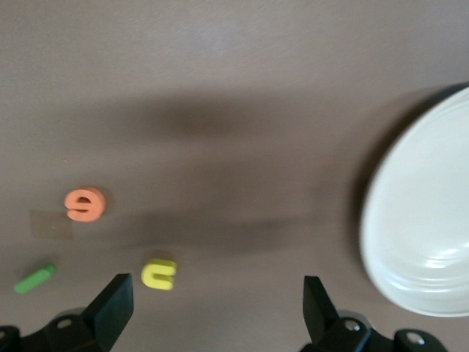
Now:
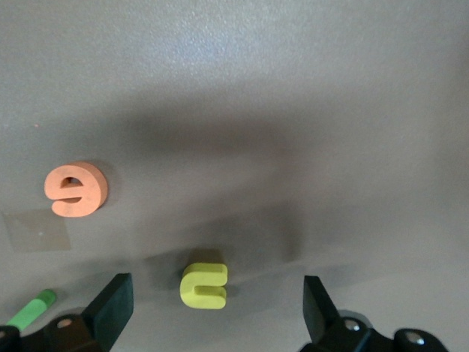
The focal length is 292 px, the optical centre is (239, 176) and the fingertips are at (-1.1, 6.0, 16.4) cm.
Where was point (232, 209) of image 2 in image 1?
[189, 222]
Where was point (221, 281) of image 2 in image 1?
[170, 272]
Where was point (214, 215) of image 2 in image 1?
[176, 226]
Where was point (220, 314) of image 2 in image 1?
[167, 293]
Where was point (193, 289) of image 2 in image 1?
[151, 275]
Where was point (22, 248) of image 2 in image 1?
[37, 235]
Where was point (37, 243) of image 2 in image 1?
[49, 233]
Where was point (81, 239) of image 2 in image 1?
[81, 235]
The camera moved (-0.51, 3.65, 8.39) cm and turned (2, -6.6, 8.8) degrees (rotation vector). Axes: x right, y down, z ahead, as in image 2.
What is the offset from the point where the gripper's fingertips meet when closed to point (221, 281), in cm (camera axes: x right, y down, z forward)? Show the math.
In image 1: (170, 272)
Lens distortion: small
Corrected for the turn = (170, 272) rotated by (-2, 6.6, -8.8) degrees = (220, 288)
Shift in y = 288 - 281 = 7 px, too small to triangulate
Depth by eye ≈ 14.8 cm
Right of the camera = (x - centre x) * depth / focal length = (221 - 239) * 14.8 / 292 = -0.9 cm
Down from the camera = (y - centre y) * depth / focal length = (281 - 176) * 14.8 / 292 = 5.3 cm
Offset = (right, down, depth) - fingertips = (-0.9, 5.3, 14.8) - (-1.1, 6.0, 16.4) = (0.2, -0.7, -1.6) cm
Between the fingers? yes
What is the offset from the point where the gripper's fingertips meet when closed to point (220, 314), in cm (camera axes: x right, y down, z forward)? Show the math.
In image 1: (167, 293)
Lens distortion: small
Corrected for the turn = (167, 293) rotated by (-2, 6.6, -8.8) degrees = (220, 310)
Shift in y = 310 - 314 = -4 px, too small to triangulate
Depth by eye ≈ 16.3 cm
Right of the camera = (x - centre x) * depth / focal length = (220 - 239) * 16.3 / 292 = -1.1 cm
Down from the camera = (y - centre y) * depth / focal length = (314 - 176) * 16.3 / 292 = 7.7 cm
Offset = (right, down, depth) - fingertips = (-1.1, 7.7, 16.3) - (-1.1, 6.0, 16.4) = (0.0, 1.7, -0.1) cm
Between the fingers? no
